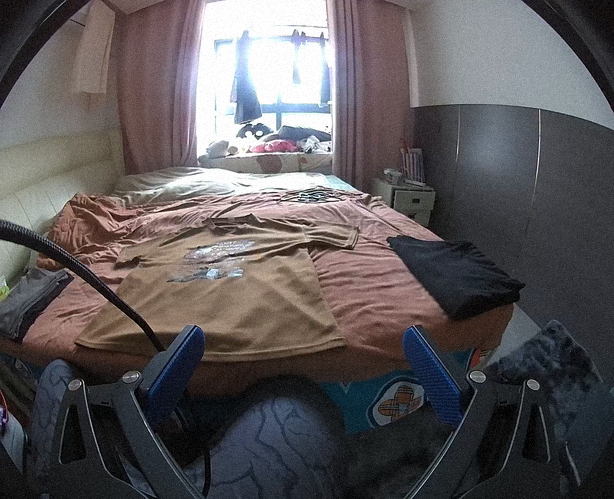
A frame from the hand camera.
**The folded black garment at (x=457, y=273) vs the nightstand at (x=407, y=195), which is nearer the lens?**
folded black garment

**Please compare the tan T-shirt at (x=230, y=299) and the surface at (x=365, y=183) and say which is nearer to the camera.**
tan T-shirt at (x=230, y=299)

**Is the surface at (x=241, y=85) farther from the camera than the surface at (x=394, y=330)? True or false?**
true

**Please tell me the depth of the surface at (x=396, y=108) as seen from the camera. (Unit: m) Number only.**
1.78

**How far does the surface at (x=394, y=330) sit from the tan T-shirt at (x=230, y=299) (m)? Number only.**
0.31

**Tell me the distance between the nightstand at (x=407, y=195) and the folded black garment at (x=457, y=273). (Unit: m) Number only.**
1.42

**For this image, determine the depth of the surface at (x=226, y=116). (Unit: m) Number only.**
2.35

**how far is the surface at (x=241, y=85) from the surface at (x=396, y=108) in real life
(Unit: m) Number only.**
1.40

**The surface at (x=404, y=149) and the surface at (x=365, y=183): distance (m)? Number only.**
0.48

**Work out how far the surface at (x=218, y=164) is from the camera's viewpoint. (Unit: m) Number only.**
1.82

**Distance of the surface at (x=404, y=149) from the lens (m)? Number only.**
1.85

